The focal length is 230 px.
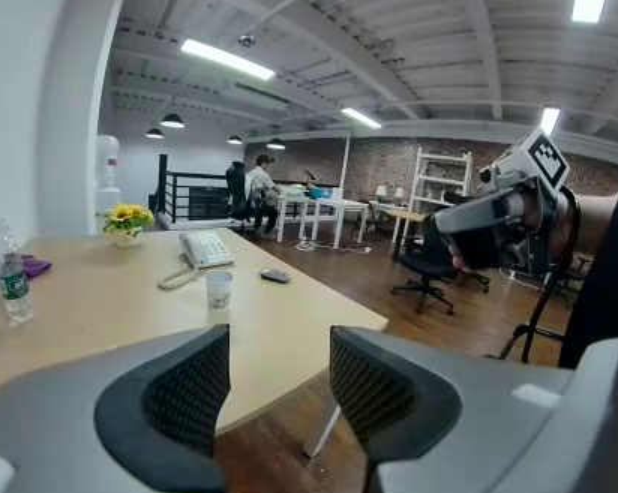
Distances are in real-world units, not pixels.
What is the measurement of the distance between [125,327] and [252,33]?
3.370 meters

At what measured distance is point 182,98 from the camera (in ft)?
12.211

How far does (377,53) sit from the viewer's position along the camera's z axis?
2.389 metres

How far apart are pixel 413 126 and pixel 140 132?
6248 mm

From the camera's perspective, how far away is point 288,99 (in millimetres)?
4196

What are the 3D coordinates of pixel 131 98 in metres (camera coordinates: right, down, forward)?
(-4.028, -3.407, 3.605)

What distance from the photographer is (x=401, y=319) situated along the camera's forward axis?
201.4cm

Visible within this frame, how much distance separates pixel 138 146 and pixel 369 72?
5131 millimetres

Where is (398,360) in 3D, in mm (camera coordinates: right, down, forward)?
(29, 37, 69)

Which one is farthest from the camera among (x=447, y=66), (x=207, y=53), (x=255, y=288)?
(x=447, y=66)

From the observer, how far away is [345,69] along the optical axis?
291.8 centimetres

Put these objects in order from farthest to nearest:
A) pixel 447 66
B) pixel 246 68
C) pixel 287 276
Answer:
pixel 447 66
pixel 246 68
pixel 287 276

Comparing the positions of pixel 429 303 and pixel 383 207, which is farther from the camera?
pixel 383 207

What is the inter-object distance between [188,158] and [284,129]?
2.593 m

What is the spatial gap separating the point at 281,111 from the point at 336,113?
4.585ft

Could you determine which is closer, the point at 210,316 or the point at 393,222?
the point at 210,316

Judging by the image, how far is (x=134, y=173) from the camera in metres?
4.235

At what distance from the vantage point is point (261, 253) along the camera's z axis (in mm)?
964

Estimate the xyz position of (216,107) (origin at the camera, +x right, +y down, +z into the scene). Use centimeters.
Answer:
(-202.8, -316.2, 428.5)

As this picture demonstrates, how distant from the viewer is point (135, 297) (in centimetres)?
48.8

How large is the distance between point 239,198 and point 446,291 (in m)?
2.966

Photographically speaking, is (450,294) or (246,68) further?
(450,294)

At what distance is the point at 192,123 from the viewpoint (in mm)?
4675
